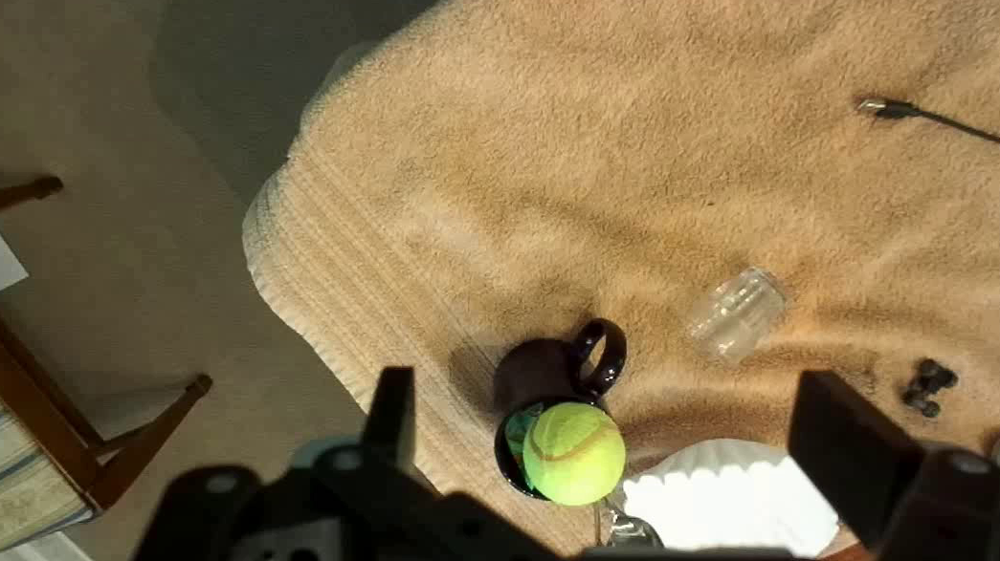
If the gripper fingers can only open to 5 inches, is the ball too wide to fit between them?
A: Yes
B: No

B

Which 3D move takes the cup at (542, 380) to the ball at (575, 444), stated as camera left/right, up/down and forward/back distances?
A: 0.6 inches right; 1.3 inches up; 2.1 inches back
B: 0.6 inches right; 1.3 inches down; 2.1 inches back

B

